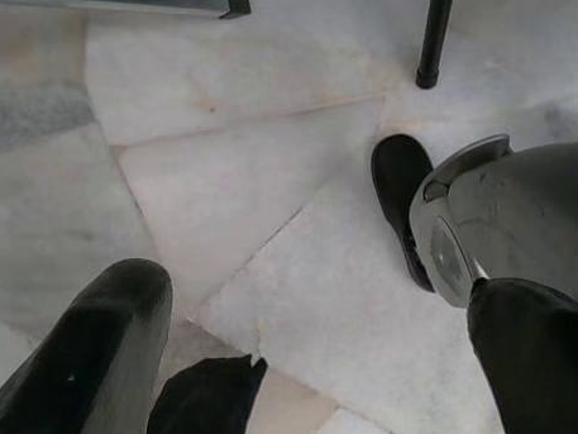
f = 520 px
Prompt: Need depth of the spot at (91,186) from the camera. Measure in m. Digits only.
Response: 0.667

Prompt: Tell me the distance from the viewpoint to the spot at (349,421). Measure in m. Digits only.
Response: 0.674

Prompt: How distant is the spot at (153,122) from the spot at (108,384) in m? Digits only.
Response: 0.617

Prompt: Find the distance between the spot at (238,32) and the spot at (396,285). Measure in m. Digits only.
Response: 0.363

Prompt: Distance of the spot at (153,122) from the lens in m? Digits only.
Response: 0.646

Prompt: which of the spot at (108,384) and the spot at (238,32) does the camera see from farther away
Response: spot at (238,32)

Prompt: Is the camera more than 0.3 metres away from the spot at (485,19)? Write 1 for yes and 0 for no.
Response: 1

